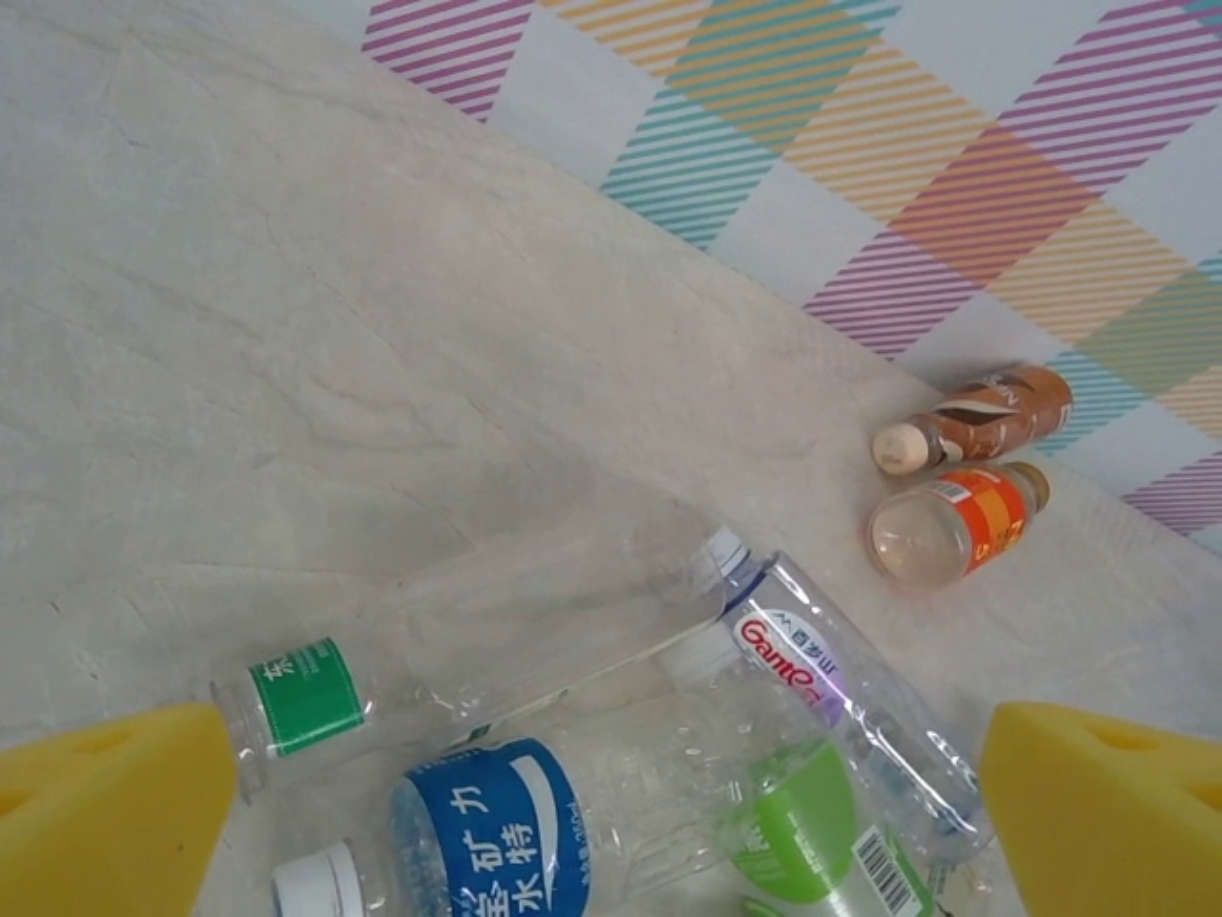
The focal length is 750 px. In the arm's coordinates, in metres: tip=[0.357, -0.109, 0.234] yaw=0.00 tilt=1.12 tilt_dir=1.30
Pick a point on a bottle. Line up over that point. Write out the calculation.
Bottle: pixel (936, 530)
Going straight down, the gripper lands at: (324, 871)
Error right in the image ≈ 0.293 m
Error up in the image ≈ 0.178 m
Image right, in the arm's axes = (cos(yaw), sin(yaw)) = (cos(0.00), sin(0.00)) = (1.000, 0.000)
Image up, in the arm's axes = (-sin(yaw), cos(yaw)) = (0.000, 1.000)
Move = error right × image right + error up × image up = 0.293 × (1.000, 0.000) + 0.178 × (0.000, 1.000) = (0.293, 0.178) m
New position = tip + move = (0.357, -0.109) + (0.293, 0.178) = (0.650, 0.069) m
Length of the move = √(0.293² + 0.178²) = 0.343 m
Lined up before moving (within 0.02 m)? 0.343 ≥ 0.02, so no
